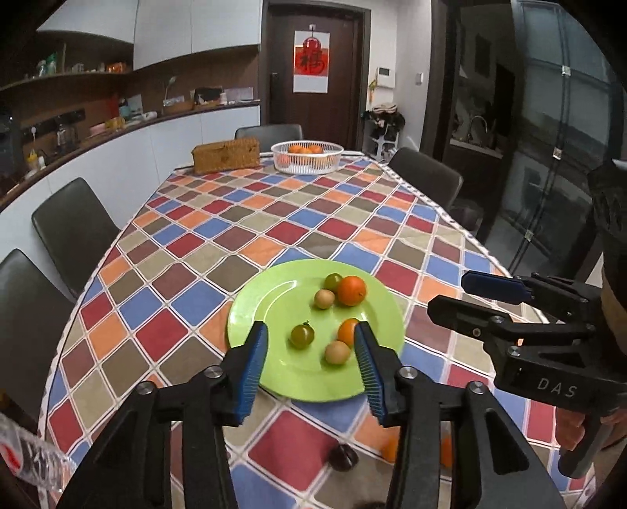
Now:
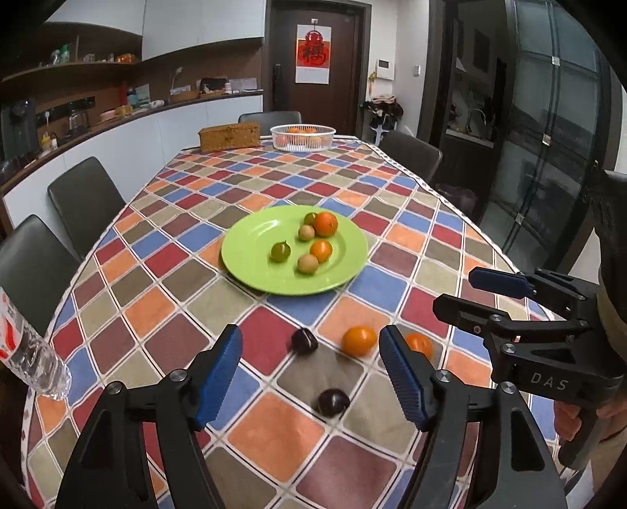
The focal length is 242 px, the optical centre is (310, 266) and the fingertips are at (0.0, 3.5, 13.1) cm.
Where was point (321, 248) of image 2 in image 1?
[351, 329]
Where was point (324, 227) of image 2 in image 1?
[351, 297]
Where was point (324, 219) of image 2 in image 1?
[351, 286]
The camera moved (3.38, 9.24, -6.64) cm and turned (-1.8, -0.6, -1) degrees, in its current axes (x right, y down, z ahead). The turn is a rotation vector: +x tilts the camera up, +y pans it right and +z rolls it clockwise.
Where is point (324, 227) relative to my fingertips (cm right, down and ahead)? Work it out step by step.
In image 1: (351, 297)
Lens distortion: small
With the camera's turn undone = (351, 297) rotated by (1.8, 0.6, 1) degrees = (353, 290)
Parallax in y = 290 − 227 = 63 px
Pixels from centre = 290 − 266 = 24 px
Depth = (focal length × move down − pixels from centre × move ahead) ÷ parallax = (242 × 9.24 − 24 × (-6.64)) ÷ 63 = (2236.08 − (-159.36)) ÷ 63 = 2395.44 ÷ 63 = 38.0 cm
Right of the camera = (x − centre x) × depth ÷ focal length = (324 − 310) × 38.0 ÷ 242 = 2.2 cm
Down from the camera = (y − centre y) × depth ÷ focal length = (227 − 266) × 38.0 ÷ 242 = -6.1 cm
From the fingertips = (right, down, depth) − fingertips = (2.2, -6.1, 38.0) − (0.0, 3.5, 13.1) = (2.2, -9.6, 24.9) cm
Between the fingers? no
